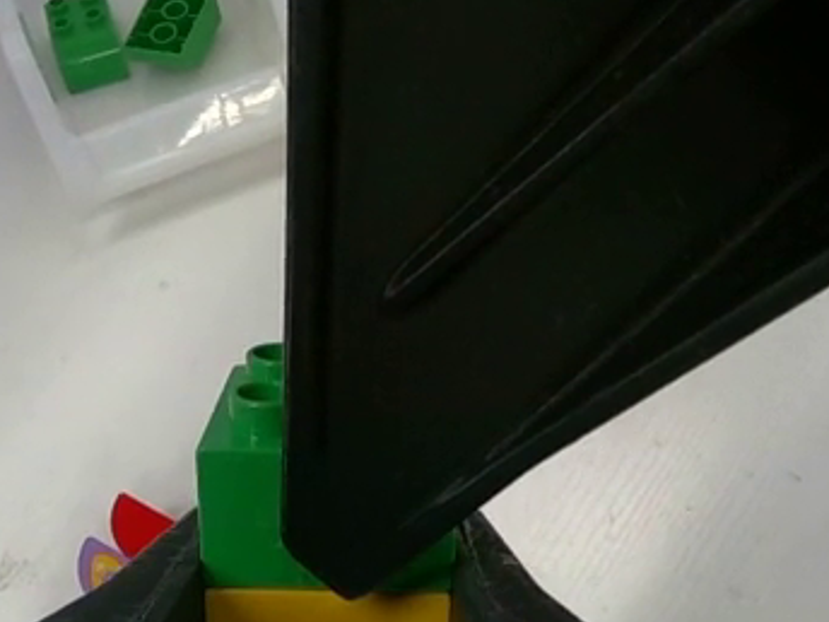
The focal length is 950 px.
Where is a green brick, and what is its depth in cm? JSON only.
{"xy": [87, 49], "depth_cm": 45.4}
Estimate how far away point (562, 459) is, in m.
0.362
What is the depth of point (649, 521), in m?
0.348
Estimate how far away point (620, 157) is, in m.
0.087
